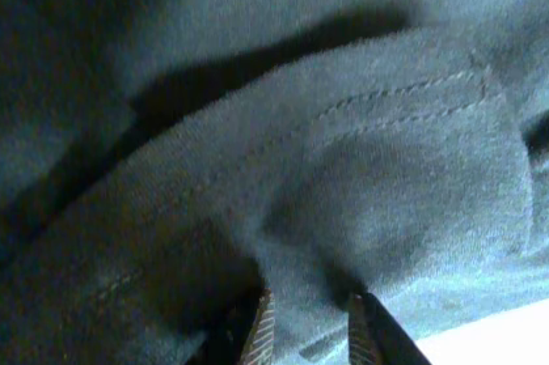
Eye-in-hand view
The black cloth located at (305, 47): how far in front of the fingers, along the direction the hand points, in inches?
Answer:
1.1 inches
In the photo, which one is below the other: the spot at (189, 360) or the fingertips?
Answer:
the spot at (189, 360)
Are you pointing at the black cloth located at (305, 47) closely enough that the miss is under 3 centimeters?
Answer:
no
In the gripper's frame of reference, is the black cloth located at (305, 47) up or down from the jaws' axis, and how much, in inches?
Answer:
up by 2.1 inches
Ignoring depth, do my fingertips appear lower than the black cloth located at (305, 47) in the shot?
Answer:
yes
